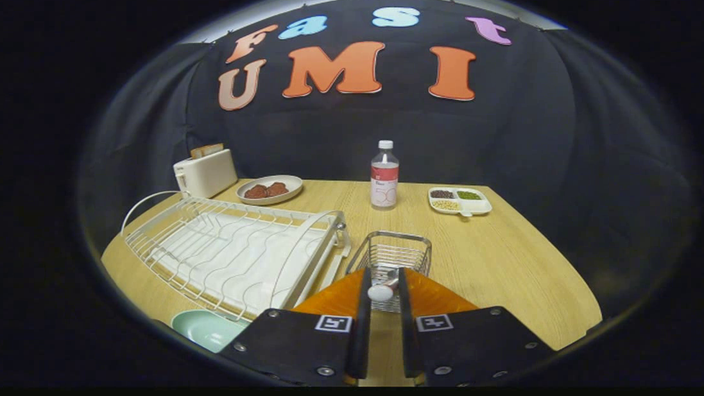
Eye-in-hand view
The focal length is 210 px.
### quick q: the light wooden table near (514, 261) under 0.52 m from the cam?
Yep

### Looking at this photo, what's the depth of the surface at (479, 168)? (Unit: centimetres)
Approx. 61.7 cm

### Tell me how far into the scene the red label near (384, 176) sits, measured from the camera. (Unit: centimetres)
Approx. 42.0 cm

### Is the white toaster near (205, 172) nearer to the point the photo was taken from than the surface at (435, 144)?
Yep

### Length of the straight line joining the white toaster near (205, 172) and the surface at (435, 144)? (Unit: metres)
Approx. 0.733 m

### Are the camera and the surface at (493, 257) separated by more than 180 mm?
Yep

